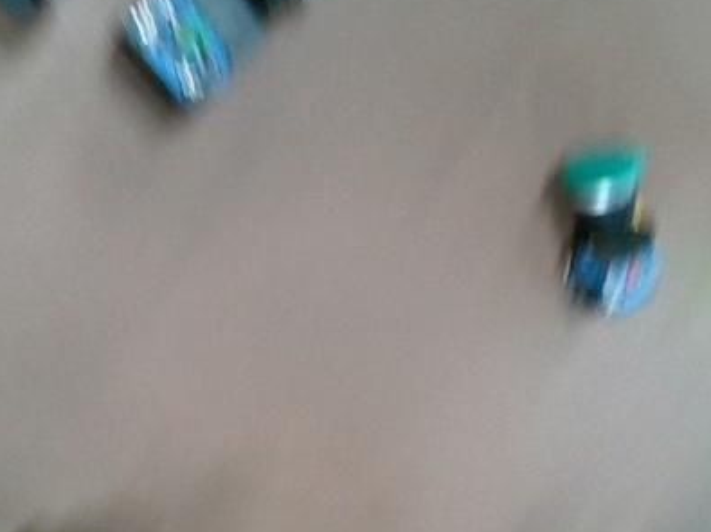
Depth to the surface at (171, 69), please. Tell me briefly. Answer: Roughly 23.1 centimetres.
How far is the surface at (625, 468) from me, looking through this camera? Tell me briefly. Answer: The depth is 42.5 centimetres.
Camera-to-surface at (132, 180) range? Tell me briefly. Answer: The surface at (132, 180) sits about 25.9 centimetres away.
